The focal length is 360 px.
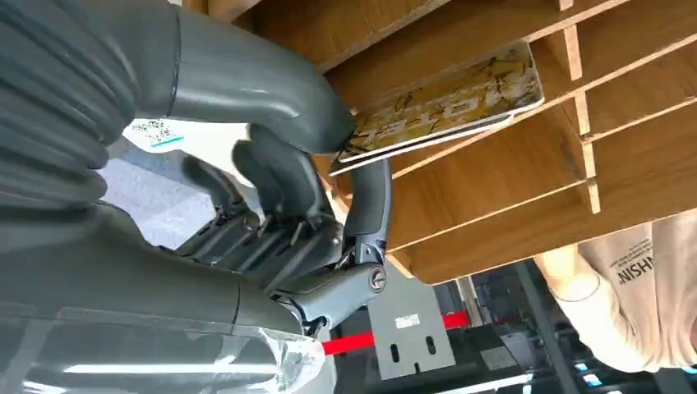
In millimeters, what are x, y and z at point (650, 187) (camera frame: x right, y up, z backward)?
(145, 6, -169)

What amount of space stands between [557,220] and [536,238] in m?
0.014

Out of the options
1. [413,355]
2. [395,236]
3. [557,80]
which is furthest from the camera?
[413,355]

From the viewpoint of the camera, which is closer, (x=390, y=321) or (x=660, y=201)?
(x=660, y=201)

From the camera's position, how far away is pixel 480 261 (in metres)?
0.195

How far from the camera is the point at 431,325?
3.241 feet

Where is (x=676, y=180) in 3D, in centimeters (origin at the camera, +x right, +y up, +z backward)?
(15.4, 0.9, -16.5)

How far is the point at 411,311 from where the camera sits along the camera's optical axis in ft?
3.338

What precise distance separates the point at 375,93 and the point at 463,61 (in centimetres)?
3.4

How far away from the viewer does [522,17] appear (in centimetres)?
11.8

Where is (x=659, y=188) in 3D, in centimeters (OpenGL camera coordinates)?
(14.8, 0.5, -16.7)

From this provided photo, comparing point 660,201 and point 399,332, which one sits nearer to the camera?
point 660,201

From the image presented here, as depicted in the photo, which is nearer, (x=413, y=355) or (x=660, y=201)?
(x=660, y=201)

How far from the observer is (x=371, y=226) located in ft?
0.437

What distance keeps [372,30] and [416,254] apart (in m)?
0.135

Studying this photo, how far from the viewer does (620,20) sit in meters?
0.128

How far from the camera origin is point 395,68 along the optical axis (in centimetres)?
13.8

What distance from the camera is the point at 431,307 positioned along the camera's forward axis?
1009mm

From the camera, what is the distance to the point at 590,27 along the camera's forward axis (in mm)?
132

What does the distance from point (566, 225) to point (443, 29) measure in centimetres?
11.8

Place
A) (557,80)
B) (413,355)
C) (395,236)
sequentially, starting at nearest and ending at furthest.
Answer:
1. (557,80)
2. (395,236)
3. (413,355)

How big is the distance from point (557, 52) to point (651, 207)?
96mm
